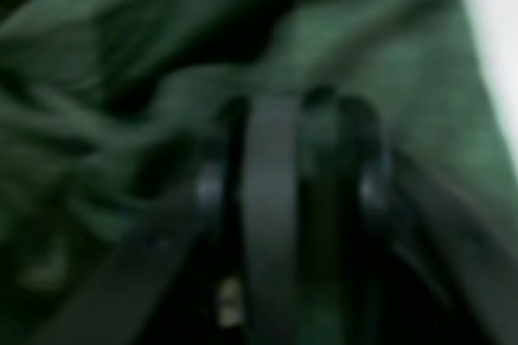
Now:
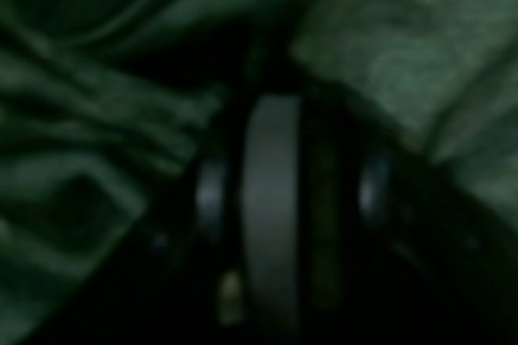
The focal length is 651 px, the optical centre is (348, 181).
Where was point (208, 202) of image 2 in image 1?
on the gripper
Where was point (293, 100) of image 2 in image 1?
on the gripper
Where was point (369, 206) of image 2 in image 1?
on the gripper
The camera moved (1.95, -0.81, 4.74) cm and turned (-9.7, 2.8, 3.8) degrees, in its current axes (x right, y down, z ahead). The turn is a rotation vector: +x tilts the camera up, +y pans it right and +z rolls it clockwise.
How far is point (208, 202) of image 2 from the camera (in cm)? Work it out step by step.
Match in image 1: it moves with the camera, so can't triangulate
Depth ≈ 8.8 cm
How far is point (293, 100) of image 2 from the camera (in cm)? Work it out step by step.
Match in image 1: it moves with the camera, so can't triangulate
Depth ≈ 10.2 cm
